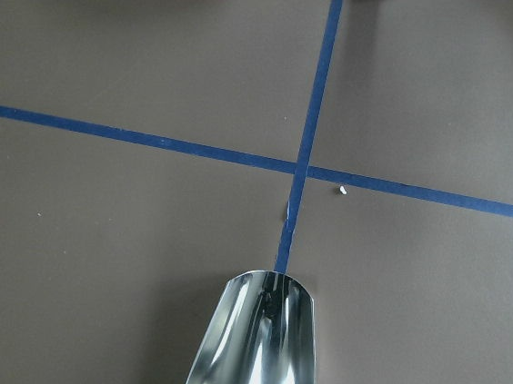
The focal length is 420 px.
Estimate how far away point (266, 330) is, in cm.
33.3
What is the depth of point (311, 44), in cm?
36.6
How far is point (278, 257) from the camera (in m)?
0.355
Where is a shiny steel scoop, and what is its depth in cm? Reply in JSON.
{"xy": [249, 383], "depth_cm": 32.4}
